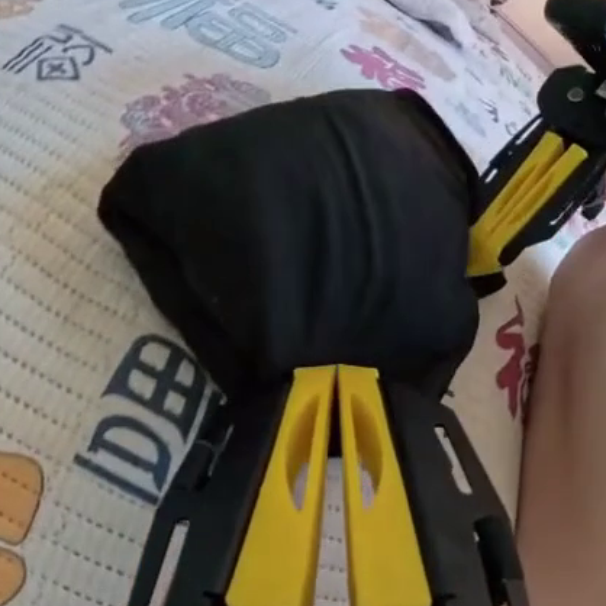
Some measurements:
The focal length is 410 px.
Which is closer to the camera if you compare the point at (108, 354) and the point at (283, 534)? Answer in JSON.
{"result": "point at (283, 534)"}

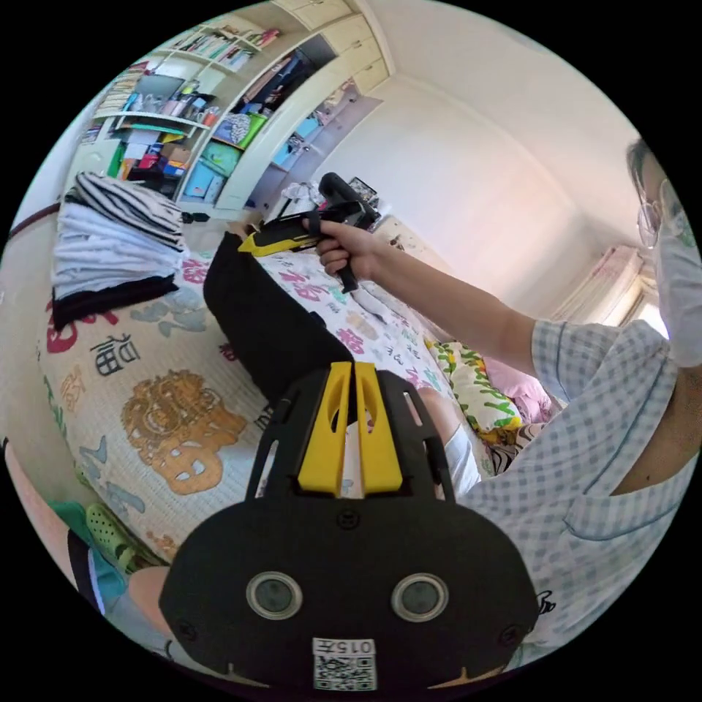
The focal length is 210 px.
Which is closer to the camera if you compare the point at (222, 214) and the point at (239, 403)? Answer in JSON.
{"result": "point at (239, 403)"}

